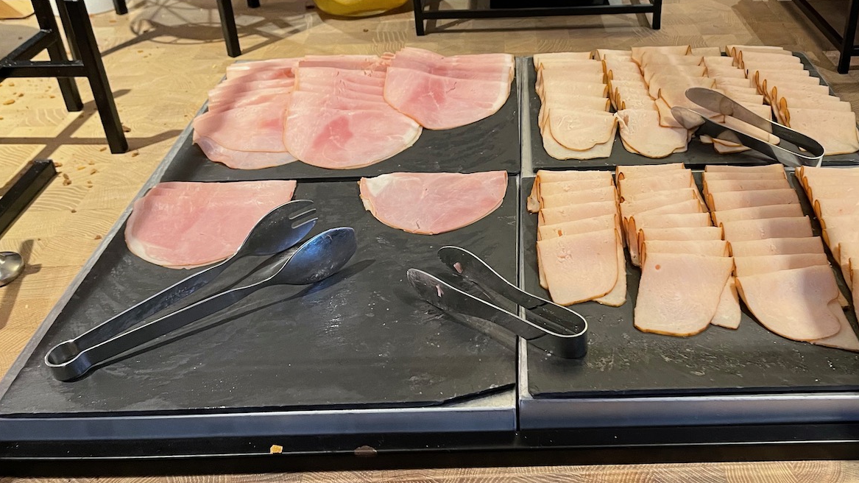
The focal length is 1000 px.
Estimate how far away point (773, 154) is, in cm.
95.8
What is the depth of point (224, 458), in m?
0.709
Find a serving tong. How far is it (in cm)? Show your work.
Position in the image: (257, 244)
Edge pixels: (49, 367), (352, 228)
Span in pixels = sqrt((352 - 49)^2 + (367 - 228)^2) = 333 px
Actual span: about 26.0 cm
Depth = focal length * actual span / span in pixels = 1000 * 26.0 / 333 = 78.1 cm
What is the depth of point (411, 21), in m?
1.364
